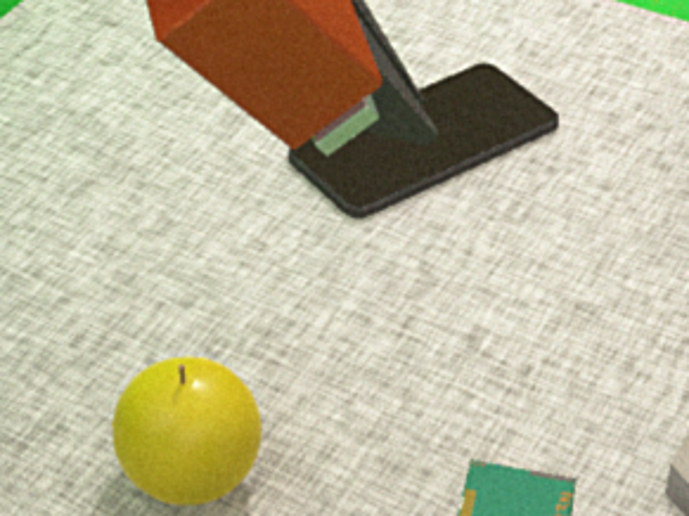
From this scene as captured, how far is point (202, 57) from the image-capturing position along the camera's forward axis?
433 millimetres

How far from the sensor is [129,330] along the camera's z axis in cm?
87.9

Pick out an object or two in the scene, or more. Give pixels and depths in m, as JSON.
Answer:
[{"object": "phone", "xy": [467, 140], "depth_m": 0.979}]

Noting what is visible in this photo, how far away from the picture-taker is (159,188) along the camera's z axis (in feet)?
3.15

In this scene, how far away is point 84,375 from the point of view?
2.806 ft
